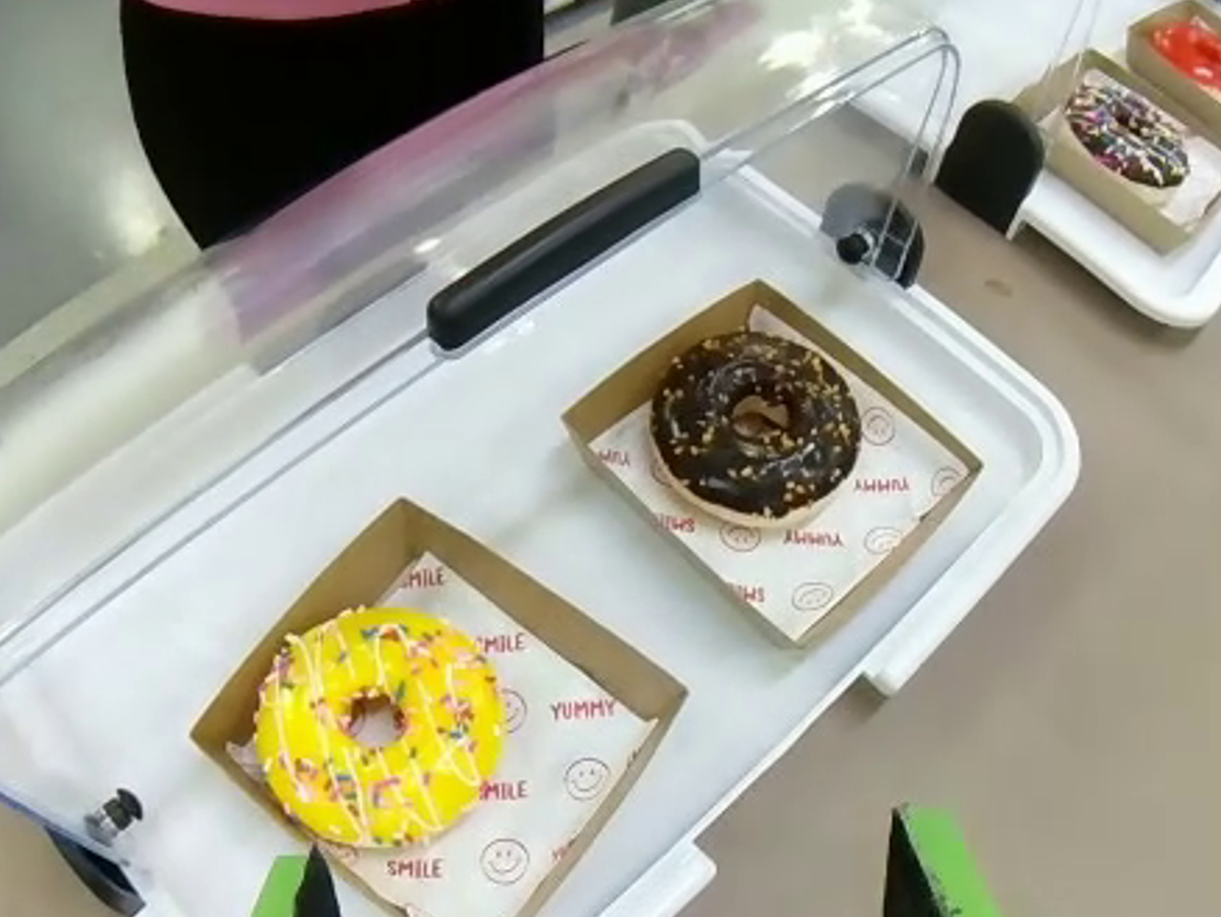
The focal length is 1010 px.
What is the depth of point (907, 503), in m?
0.44
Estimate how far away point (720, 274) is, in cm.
50.5
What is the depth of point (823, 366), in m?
0.44
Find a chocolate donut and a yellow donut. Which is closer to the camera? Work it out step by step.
Chocolate donut: pixel (756, 416), depth ≈ 43.7 cm
Yellow donut: pixel (352, 792), depth ≈ 34.6 cm
Compare the depths: 34.6 < 43.7
Closer: yellow donut
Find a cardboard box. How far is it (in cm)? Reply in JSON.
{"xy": [631, 383], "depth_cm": 44.7}
